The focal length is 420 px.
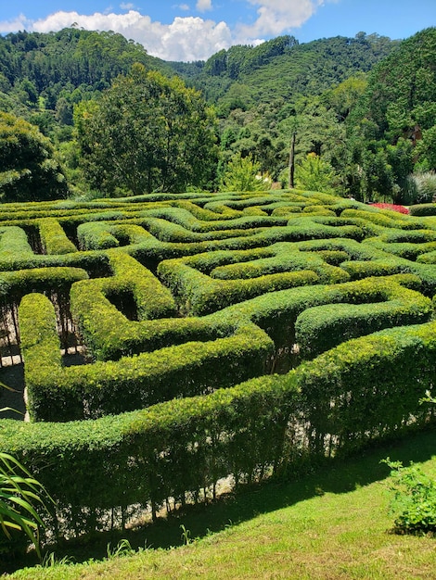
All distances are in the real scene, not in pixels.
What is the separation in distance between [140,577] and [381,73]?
73310mm

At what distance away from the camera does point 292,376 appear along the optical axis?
7875 mm

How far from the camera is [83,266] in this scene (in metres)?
14.2

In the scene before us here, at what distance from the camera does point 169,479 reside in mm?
6824

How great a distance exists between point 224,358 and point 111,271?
7.40 metres

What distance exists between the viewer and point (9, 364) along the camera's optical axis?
12156mm

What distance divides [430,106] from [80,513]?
207 ft

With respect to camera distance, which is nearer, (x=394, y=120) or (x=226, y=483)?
(x=226, y=483)

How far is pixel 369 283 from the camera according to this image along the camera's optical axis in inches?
482

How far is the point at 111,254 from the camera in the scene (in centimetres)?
1455

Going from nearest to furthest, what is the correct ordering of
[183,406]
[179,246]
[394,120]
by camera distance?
[183,406] < [179,246] < [394,120]

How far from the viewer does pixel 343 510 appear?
23.1 ft

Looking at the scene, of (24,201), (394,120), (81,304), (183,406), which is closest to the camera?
(183,406)

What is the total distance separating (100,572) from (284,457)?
156 inches

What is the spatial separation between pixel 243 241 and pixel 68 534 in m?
11.8

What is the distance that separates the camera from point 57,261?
1381 centimetres

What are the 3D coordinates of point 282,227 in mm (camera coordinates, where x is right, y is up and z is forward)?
(2766, 2687, 18125)

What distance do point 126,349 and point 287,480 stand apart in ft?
13.7

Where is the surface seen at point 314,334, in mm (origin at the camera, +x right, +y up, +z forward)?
(2288, -1040, 9969)

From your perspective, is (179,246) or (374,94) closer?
(179,246)

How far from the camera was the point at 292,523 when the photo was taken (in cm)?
657

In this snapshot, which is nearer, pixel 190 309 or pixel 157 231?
pixel 190 309

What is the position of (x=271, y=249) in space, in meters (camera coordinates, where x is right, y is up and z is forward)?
(1.96, 1.49, 15.55)
